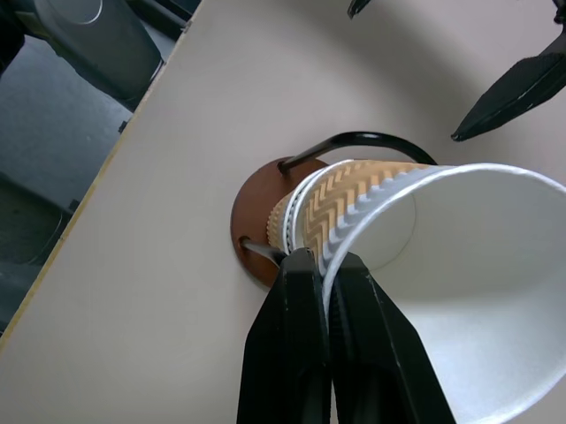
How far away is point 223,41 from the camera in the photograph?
0.265 m

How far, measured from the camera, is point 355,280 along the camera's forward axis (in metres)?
0.072

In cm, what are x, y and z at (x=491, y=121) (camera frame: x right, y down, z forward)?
(9.8, -4.1, 16.0)

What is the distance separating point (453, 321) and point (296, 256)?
64 mm

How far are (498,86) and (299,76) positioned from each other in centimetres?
15.6

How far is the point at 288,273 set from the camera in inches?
2.87

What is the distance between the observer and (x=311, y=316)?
0.210 feet

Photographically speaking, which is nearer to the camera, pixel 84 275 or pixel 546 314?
pixel 546 314

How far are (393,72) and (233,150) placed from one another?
0.163m

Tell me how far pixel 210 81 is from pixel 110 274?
6.20 inches

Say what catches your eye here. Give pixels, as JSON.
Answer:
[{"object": "top cup", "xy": [461, 291]}]

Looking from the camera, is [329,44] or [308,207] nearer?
[308,207]

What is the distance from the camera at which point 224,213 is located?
266 millimetres

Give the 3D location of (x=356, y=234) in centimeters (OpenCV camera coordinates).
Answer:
(1.7, 0.5, 7.4)

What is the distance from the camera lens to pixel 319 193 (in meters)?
0.108

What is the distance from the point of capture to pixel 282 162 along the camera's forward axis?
0.874 feet

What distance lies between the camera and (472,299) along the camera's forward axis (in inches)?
4.29

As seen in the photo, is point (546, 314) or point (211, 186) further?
point (211, 186)
